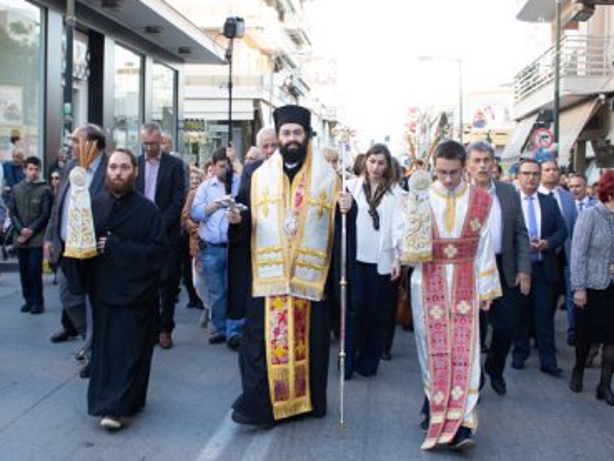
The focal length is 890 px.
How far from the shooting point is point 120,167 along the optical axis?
604cm

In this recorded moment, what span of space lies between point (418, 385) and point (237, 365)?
66.9 inches

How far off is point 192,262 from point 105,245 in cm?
437

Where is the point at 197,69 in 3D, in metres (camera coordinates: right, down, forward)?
(-5.63, -8.26, 45.76)

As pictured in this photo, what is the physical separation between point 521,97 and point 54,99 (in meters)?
19.1

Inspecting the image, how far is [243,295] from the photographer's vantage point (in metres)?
6.26

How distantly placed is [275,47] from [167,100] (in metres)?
23.7

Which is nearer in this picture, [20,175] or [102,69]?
[20,175]

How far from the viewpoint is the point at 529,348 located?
8766 millimetres

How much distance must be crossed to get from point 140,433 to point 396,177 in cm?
353

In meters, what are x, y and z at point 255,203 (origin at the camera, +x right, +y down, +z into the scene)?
(-0.36, -0.19, 6.26)

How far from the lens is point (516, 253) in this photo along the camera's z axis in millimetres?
7417

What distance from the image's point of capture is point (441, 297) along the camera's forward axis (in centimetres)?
578

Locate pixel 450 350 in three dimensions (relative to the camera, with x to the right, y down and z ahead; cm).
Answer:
(91, 76, 568)

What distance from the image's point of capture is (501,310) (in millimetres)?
7080

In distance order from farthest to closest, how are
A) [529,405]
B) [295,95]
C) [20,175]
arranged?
[295,95] > [20,175] > [529,405]

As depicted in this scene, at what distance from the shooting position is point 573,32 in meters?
30.0

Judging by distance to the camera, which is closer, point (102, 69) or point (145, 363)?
point (145, 363)

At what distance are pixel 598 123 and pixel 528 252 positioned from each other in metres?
21.9

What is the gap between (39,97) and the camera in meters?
19.7

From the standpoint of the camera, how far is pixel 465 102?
6752cm

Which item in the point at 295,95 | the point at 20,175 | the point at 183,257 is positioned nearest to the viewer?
the point at 183,257

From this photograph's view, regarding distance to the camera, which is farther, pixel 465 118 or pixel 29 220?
pixel 465 118
